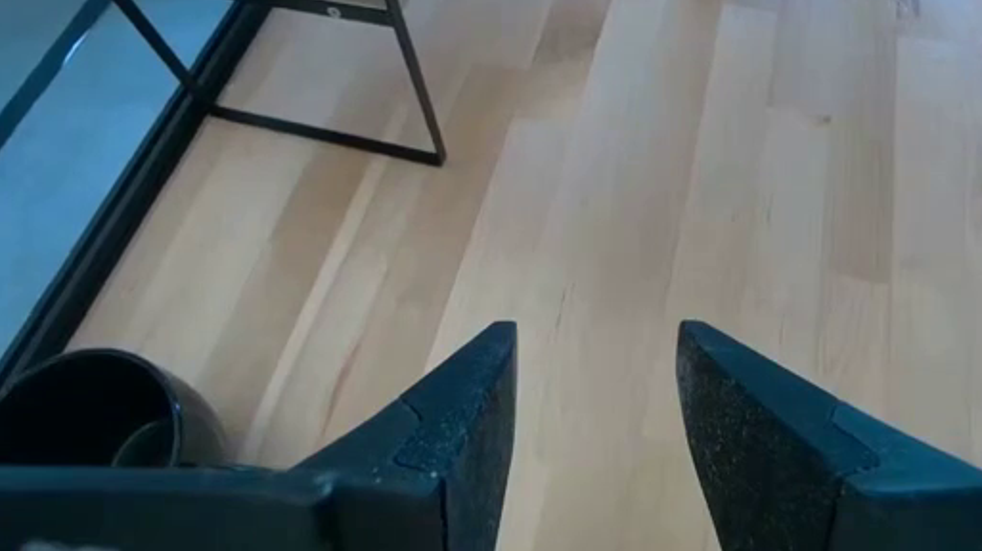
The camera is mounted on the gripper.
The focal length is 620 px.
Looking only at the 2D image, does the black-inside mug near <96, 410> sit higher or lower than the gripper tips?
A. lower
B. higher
A
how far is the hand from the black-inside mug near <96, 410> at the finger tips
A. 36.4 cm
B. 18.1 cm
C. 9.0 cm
A
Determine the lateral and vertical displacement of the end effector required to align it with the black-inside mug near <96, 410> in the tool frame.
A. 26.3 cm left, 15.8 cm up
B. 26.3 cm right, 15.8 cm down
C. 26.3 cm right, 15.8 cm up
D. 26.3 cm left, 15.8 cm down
D
